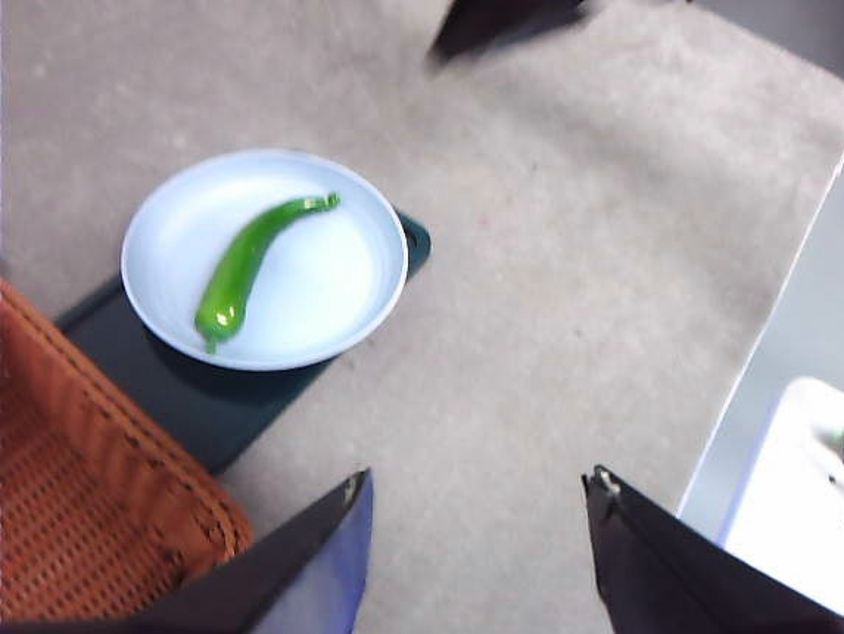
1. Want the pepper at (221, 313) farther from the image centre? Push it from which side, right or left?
right
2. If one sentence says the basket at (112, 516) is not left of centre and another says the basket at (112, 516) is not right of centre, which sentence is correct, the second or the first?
the second
